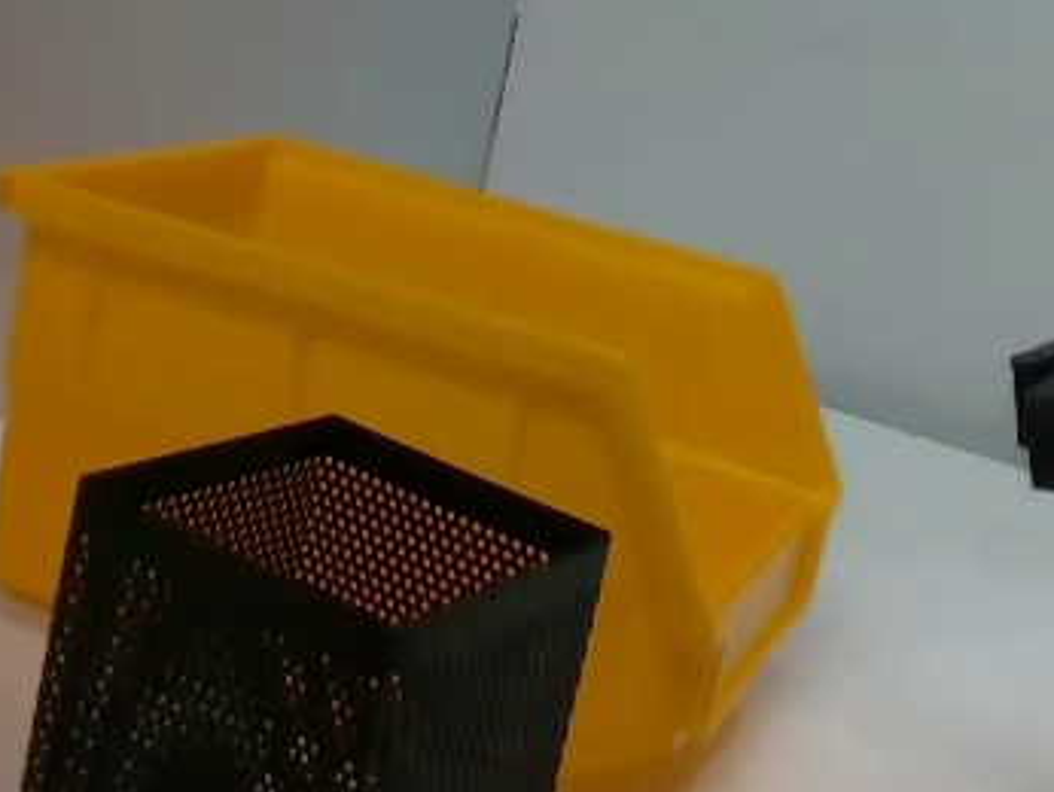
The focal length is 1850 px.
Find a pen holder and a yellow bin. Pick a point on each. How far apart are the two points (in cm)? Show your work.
Pen holder: pixel (293, 671), depth ≈ 30.4 cm
Yellow bin: pixel (434, 385), depth ≈ 46.0 cm
Difference in the image plane ≈ 2.7 cm
Depth difference = 46.0 − 30.4 = 15.6 cm
Straight-line distance = √(difference in the image plane² + depth difference²) = √(2.7² + 15.6²) = 15.8 cm
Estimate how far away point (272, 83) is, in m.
0.751
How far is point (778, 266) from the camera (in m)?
0.925
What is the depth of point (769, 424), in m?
0.566
